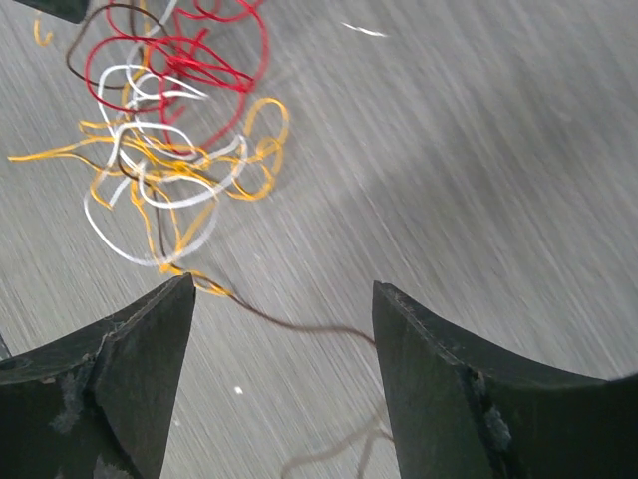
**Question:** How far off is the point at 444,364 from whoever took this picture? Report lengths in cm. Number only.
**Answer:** 8.3

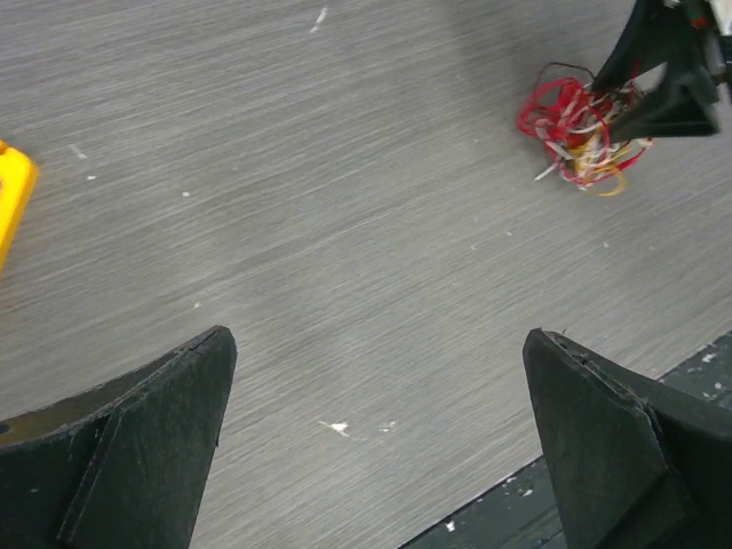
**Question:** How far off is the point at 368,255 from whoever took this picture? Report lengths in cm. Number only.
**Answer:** 36.1

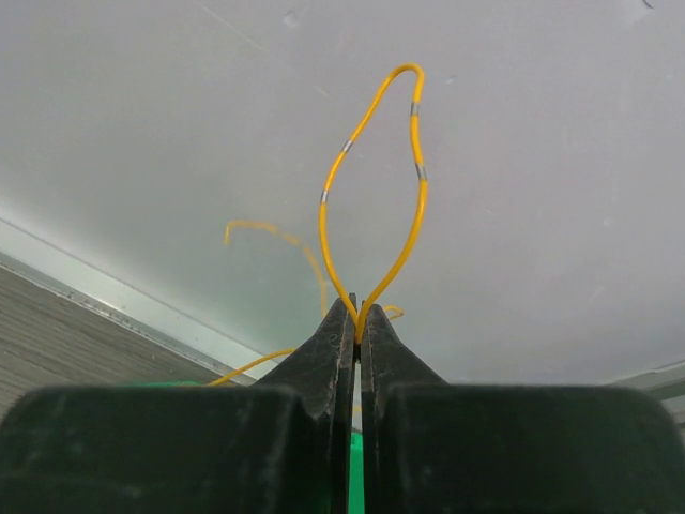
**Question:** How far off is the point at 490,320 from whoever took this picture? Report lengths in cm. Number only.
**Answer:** 27.7

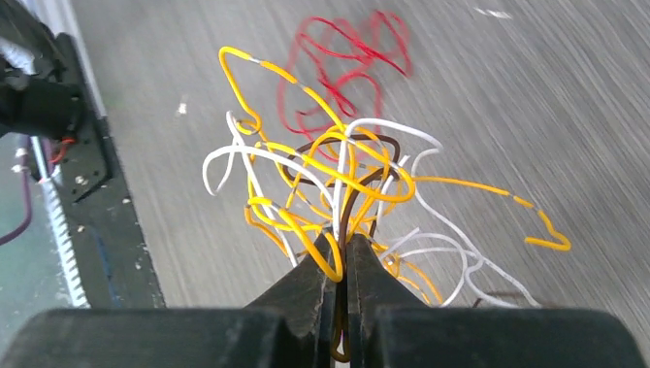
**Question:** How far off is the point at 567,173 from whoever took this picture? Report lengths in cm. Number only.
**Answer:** 25.5

